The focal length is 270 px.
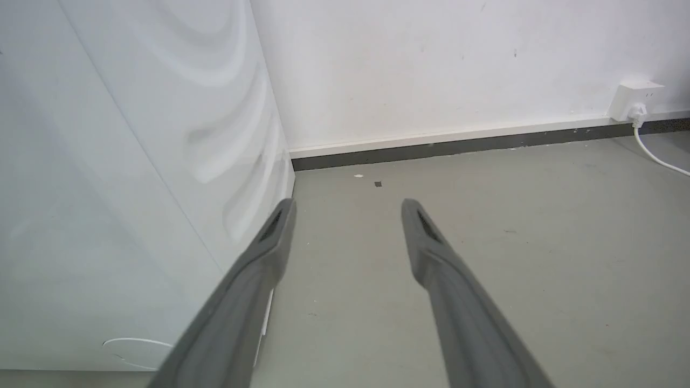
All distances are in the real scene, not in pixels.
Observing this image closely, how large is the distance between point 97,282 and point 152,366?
0.208 metres

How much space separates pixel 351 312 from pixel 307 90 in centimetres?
49.5

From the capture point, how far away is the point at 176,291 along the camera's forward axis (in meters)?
0.225

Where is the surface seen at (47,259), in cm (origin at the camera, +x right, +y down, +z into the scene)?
(-22.9, 5.2, 19.3)

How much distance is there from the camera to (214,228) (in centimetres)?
28.7

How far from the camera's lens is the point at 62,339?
0.942 feet

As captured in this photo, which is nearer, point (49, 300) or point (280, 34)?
point (49, 300)

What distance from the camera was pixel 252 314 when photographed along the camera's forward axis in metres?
0.069

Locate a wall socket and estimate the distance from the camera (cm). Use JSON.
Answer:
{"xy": [633, 99], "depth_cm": 62.4}

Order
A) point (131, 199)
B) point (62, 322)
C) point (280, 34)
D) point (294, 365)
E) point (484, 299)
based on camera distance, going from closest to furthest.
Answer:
point (484, 299) → point (131, 199) → point (62, 322) → point (294, 365) → point (280, 34)

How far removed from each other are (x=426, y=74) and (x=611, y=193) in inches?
19.63

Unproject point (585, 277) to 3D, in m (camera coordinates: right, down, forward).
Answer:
(0.413, 0.145, 0.433)

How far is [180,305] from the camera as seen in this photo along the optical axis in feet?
0.788

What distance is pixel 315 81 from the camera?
0.620 m

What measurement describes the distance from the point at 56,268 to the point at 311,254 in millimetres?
382

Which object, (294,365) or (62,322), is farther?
(294,365)

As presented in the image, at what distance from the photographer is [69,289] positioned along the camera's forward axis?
0.219 m

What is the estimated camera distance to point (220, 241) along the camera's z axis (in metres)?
0.298
